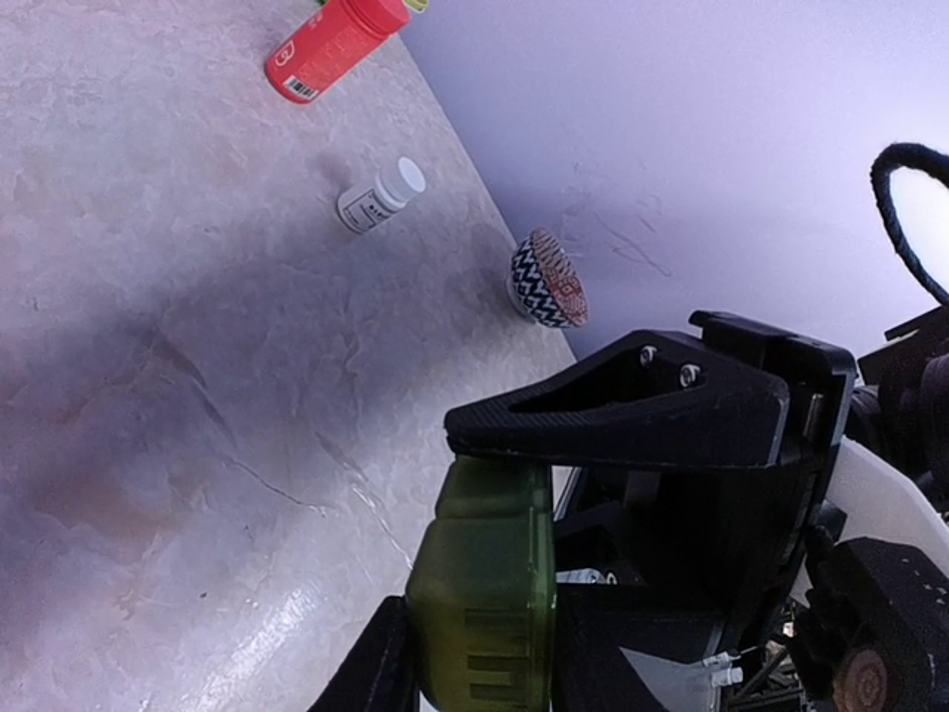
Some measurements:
Operator: Test item: indicate whether the red-orange bottle seen at (347, 30) is located left or right of the gripper.
Robot: left
Operator: L/R offset to the white cap seen at (404, 178) from the tips?
Robot: 1.9 inches left
Operator: what's the forward distance to the small white-capped bottle seen at (380, 196) from the fingertips along the approach axis
Robot: approx. 11.5 inches
Operator: What distance is the red-orange bottle seen at (347, 30) from the camera at?
Robot: approx. 12.2 inches
